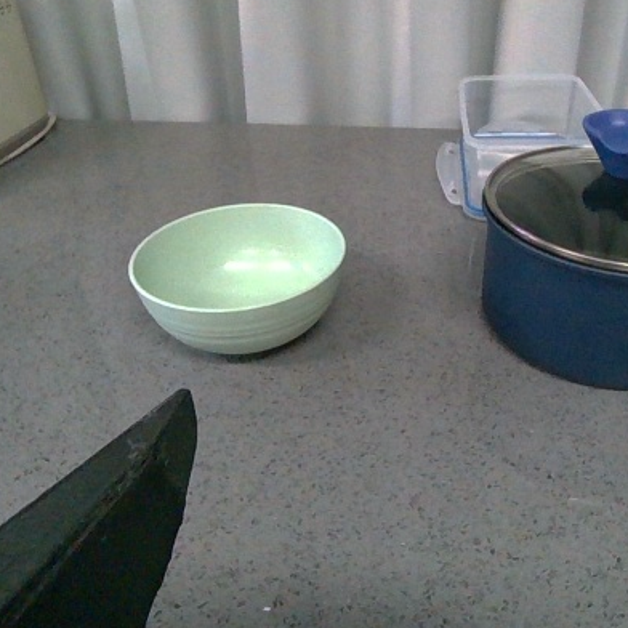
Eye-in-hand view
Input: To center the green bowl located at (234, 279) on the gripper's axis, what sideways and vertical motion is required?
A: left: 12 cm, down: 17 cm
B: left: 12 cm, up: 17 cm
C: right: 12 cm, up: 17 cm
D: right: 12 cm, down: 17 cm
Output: A
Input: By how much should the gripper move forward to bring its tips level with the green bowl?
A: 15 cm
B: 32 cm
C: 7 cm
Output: B
